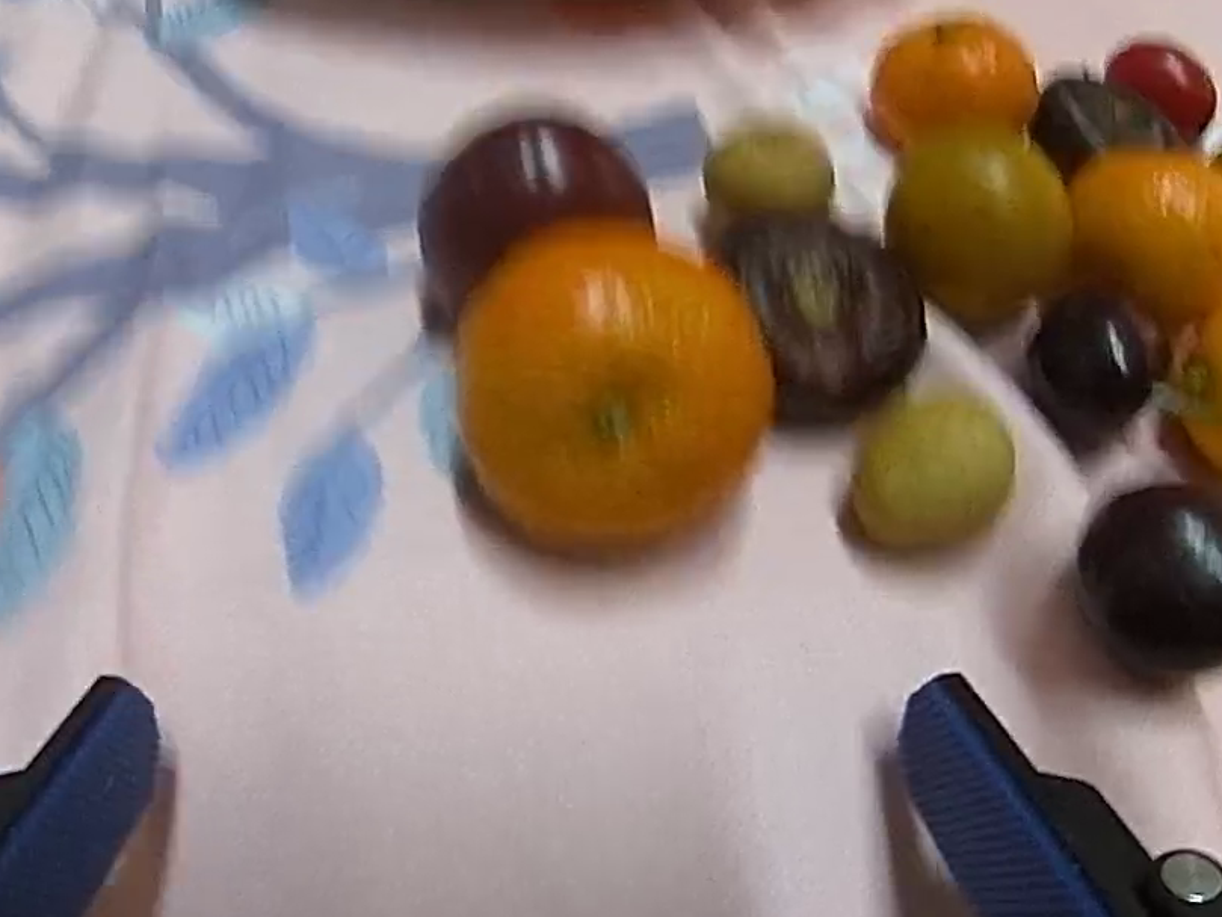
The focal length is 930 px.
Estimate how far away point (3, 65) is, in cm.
24.5
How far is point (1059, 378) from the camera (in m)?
0.136
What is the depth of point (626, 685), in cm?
12.8
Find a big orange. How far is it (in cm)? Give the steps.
Location: (614, 363)
Edge pixels: (614, 224), (614, 550)
Span in the image = 550 - 224 = 326 px
Actual span ~ 4.6 cm
Depth = focal length * actual span / span in the image = 930 * 4.6 / 326 = 13.1 cm
